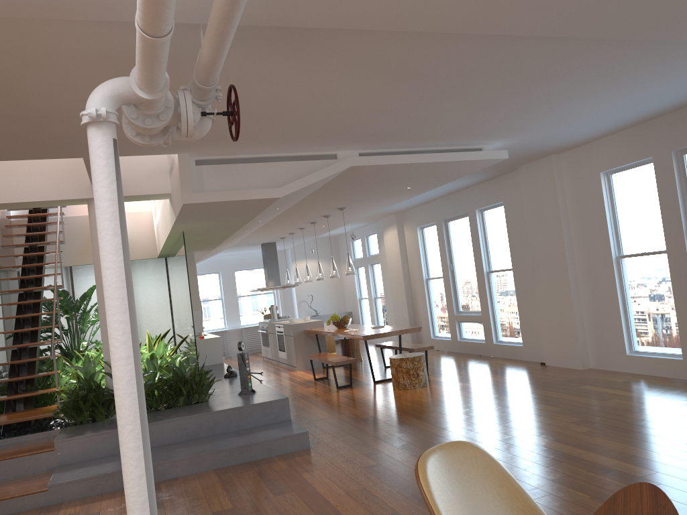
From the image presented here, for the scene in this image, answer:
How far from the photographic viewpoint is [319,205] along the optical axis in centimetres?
814

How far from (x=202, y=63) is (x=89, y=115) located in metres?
0.56

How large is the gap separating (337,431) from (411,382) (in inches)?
76.1

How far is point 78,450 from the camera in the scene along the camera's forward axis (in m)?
5.18

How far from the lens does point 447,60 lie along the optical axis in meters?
3.73

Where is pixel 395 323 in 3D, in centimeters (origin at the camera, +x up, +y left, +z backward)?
(-138, -109, -1242)

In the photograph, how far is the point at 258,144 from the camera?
17.1 feet

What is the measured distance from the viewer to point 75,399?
5741mm

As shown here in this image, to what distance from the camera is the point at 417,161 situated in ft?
19.6

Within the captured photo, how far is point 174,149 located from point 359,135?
63.5 inches

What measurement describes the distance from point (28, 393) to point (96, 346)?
9.75 ft

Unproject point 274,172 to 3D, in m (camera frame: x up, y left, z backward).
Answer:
(0.81, 0.65, -5.60)

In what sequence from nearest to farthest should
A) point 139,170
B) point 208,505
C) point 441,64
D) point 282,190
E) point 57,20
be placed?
point 57,20, point 441,64, point 208,505, point 282,190, point 139,170

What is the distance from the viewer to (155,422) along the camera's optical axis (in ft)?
17.8

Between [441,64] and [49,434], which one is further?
[49,434]

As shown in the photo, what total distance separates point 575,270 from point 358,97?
175 inches

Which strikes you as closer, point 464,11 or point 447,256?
point 464,11

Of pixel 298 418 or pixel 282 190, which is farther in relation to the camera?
pixel 298 418

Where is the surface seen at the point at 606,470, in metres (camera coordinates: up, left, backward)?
(-1.37, -1.69, -3.83)

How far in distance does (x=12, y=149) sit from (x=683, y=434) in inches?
213

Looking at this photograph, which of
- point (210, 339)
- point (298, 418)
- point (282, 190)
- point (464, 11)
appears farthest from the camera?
point (210, 339)

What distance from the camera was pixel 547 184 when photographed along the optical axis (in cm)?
760

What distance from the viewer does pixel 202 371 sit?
6.19 m
